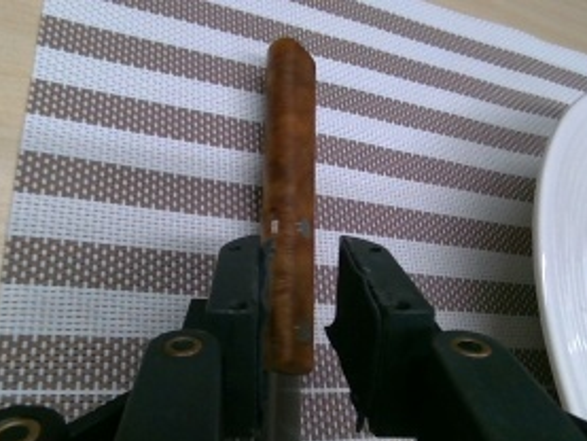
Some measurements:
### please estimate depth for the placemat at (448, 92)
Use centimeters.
Estimated at 18.1 cm.

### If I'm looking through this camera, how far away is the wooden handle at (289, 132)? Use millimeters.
That's 114 mm.

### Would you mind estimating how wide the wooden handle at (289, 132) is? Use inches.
The wooden handle at (289, 132): about 0.4 in.

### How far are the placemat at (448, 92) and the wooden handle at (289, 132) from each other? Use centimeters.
Around 10.0 cm, point to point.

